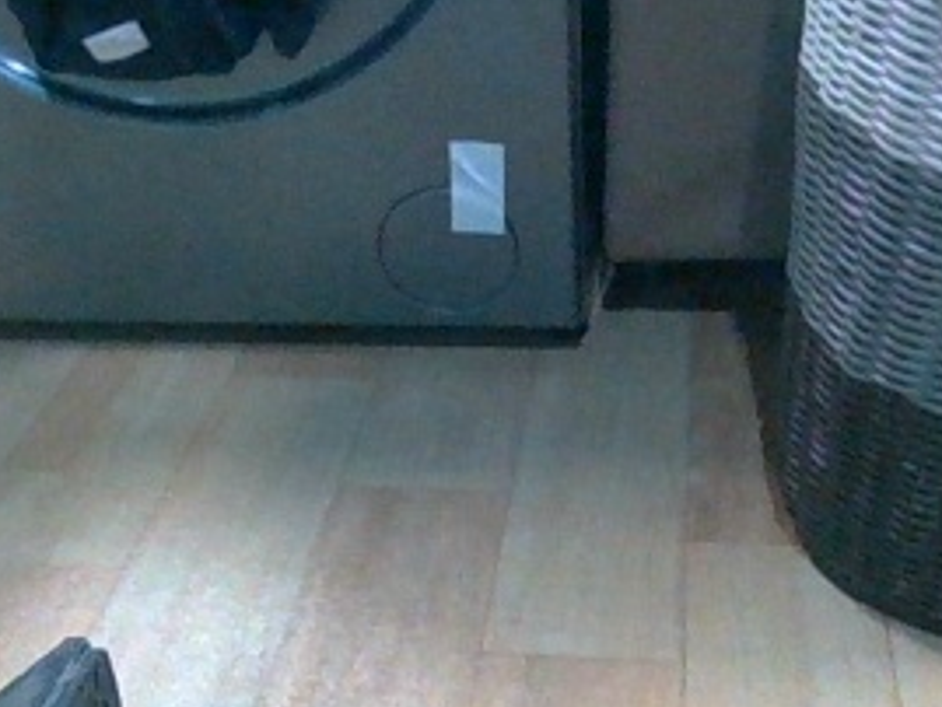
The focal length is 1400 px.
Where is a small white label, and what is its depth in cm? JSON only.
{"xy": [481, 159], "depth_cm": 109.3}
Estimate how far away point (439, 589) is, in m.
0.949
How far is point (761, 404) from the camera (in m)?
1.122
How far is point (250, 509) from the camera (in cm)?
101.4
